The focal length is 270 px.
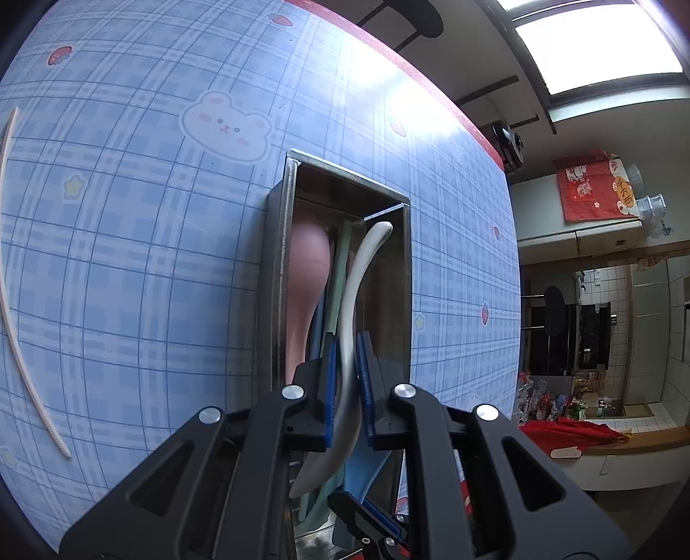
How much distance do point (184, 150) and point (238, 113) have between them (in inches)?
1.95

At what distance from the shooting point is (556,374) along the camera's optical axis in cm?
233.7

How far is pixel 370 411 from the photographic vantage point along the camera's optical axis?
75 mm

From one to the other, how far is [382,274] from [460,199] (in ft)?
0.724

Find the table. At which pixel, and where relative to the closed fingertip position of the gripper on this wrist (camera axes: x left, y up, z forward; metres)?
(130,259), offset (0.115, 0.044, -0.023)

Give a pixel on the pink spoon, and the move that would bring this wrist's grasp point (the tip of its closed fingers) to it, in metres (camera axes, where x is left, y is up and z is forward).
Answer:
(307, 276), offset (0.022, 0.035, 0.026)

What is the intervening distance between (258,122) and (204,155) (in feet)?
0.163

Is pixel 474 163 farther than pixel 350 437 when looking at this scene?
Yes

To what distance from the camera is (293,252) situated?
152 mm

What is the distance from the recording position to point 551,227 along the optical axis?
1294 millimetres

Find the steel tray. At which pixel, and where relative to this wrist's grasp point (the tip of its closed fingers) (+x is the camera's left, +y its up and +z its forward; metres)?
(276, 241), offset (0.033, 0.051, -0.007)

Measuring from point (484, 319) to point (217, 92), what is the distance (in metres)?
0.405

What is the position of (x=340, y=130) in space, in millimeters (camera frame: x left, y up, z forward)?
(4, 128, 209)

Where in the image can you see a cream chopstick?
[23,367]

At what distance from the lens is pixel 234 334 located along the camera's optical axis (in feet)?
0.466

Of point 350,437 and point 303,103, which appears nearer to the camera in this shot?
point 350,437

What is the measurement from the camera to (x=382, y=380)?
88mm

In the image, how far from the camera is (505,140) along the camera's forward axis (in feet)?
3.053

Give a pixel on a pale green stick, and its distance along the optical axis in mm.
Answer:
[341,267], 182 mm

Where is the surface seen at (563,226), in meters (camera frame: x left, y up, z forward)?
(-1.367, 0.314, 1.226)

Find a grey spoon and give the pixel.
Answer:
(350, 302)

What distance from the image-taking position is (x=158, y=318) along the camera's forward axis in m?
0.115

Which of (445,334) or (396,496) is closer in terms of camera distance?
(396,496)
